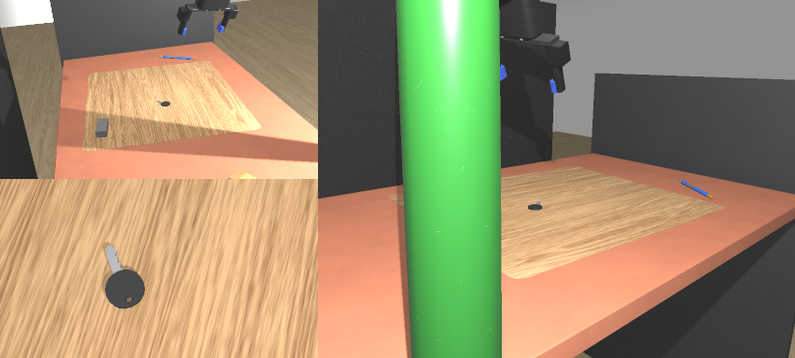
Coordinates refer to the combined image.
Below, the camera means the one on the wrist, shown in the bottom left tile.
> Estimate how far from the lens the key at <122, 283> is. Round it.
Around 0.39 m.
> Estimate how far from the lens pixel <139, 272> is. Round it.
Around 0.39 m.
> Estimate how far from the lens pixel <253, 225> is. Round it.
Around 0.39 m.
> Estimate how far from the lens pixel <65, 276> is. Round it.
Around 0.40 m.
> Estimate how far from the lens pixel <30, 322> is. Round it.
Around 0.39 m.
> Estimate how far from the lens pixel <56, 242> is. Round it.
Around 0.41 m.
